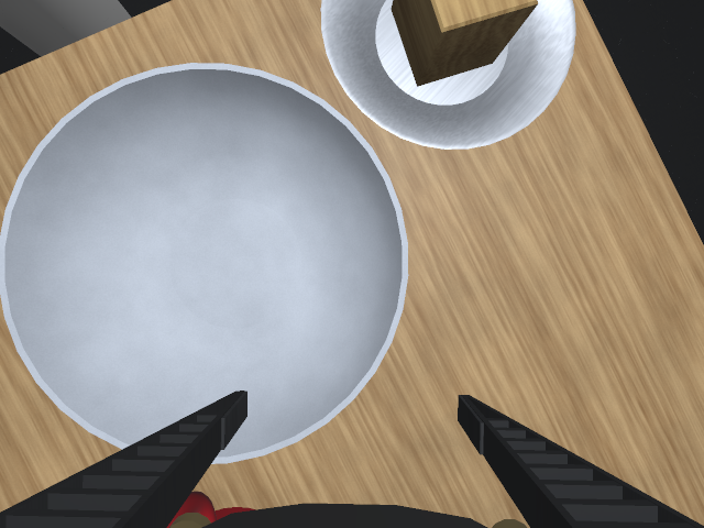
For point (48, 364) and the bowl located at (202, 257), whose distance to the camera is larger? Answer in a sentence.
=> Checking point (48, 364) against the bowl located at (202, 257), the farther from the camera turns out to be the bowl located at (202, 257).
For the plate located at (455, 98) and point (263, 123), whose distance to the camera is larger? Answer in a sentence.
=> Checking the plate located at (455, 98) against point (263, 123), the farther from the camera turns out to be the plate located at (455, 98).
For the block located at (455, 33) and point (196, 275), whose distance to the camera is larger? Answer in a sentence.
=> Checking the block located at (455, 33) against point (196, 275), the farther from the camera turns out to be point (196, 275).
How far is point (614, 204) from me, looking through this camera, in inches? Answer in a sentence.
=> The depth of point (614, 204) is 9 inches.
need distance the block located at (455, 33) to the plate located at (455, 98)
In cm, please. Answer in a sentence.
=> A string stretched from the block located at (455, 33) to the plate located at (455, 98) would measure 5 centimetres.
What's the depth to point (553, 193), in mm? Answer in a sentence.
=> The estimated depth of point (553, 193) from the camera is 221 millimetres.
